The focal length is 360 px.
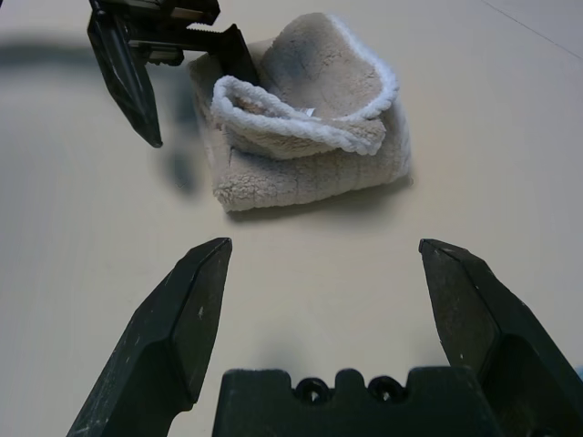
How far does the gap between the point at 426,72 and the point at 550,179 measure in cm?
15.4

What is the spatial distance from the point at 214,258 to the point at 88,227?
5.44 inches

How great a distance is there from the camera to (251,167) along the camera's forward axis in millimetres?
207

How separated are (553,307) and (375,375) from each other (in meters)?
0.113

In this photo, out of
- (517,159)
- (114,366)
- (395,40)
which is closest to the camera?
(114,366)

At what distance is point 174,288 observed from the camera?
0.094m

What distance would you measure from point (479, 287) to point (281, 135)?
0.126 m

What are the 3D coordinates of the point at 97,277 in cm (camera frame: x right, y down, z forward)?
(-10.2, 3.0, 19.2)

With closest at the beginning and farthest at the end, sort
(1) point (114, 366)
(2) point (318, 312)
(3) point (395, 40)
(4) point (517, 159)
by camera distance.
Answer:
(1) point (114, 366)
(2) point (318, 312)
(4) point (517, 159)
(3) point (395, 40)

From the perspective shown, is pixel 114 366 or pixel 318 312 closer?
pixel 114 366

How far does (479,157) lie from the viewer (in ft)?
0.889

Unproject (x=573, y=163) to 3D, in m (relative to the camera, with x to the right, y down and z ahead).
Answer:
(0.225, -0.046, 0.275)

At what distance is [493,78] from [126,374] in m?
0.401

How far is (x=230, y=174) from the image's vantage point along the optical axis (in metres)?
0.207

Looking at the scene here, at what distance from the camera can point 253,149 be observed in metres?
0.204

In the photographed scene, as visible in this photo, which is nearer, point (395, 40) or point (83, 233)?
point (83, 233)

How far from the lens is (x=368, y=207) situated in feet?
0.765

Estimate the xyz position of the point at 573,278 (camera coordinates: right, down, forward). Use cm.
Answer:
(17.1, 3.3, 21.0)

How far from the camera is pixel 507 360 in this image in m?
0.076

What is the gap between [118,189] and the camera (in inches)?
9.07

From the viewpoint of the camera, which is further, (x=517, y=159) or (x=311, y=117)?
(x=517, y=159)

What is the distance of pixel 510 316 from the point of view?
3.08 inches

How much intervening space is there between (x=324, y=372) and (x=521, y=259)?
5.60 inches
